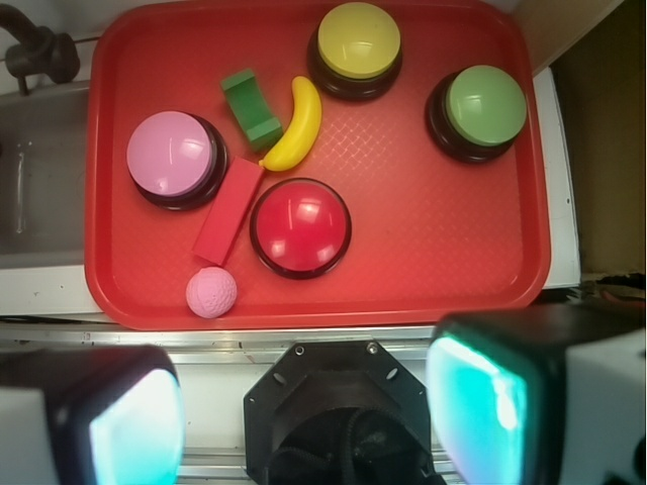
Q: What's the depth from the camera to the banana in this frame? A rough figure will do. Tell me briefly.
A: Roughly 28 cm.
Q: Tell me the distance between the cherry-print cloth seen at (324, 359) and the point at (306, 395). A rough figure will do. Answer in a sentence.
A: I can't spot any cherry-print cloth.
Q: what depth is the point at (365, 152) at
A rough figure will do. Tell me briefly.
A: 30 cm or so.
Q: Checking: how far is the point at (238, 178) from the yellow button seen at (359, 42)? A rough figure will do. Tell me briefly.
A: approx 15 cm
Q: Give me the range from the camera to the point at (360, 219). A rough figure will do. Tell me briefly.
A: Roughly 29 cm.
